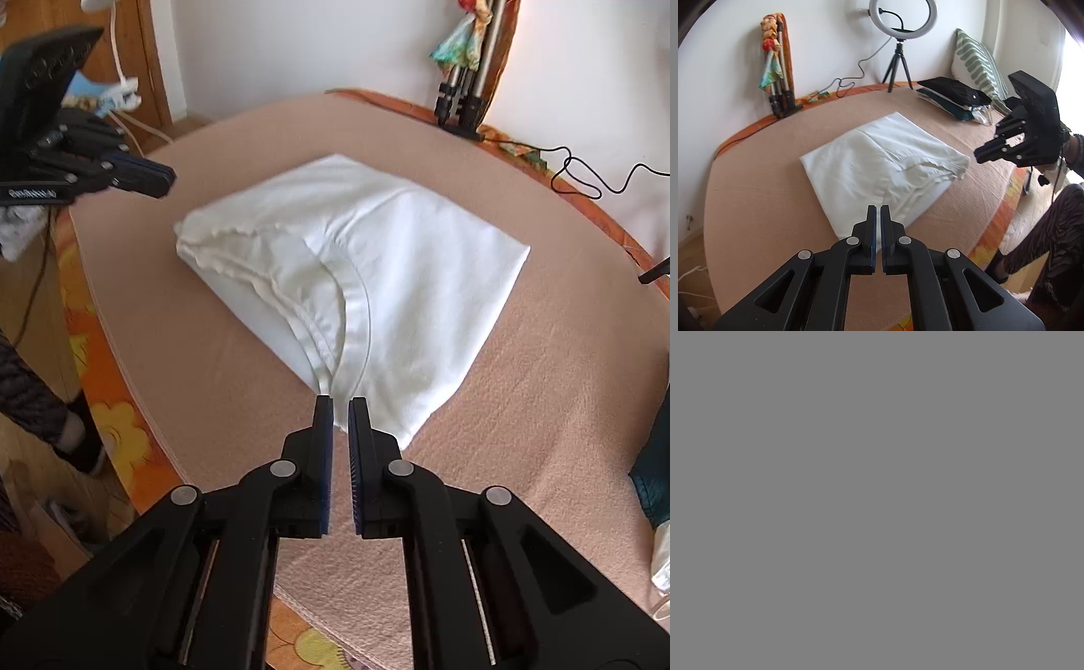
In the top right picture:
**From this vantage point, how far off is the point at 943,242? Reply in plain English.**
Judging by eye, the point at 943,242 is 18.4 centimetres from the camera.

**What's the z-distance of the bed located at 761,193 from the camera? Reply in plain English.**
From the lens, the bed located at 761,193 is about 22.2 centimetres away.

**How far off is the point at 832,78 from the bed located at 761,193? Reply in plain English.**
The bed located at 761,193 and the point at 832,78 are 46.5 centimetres apart.

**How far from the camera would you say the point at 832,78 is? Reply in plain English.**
In camera coordinates, the point at 832,78 has a depth of 49.0 centimetres.

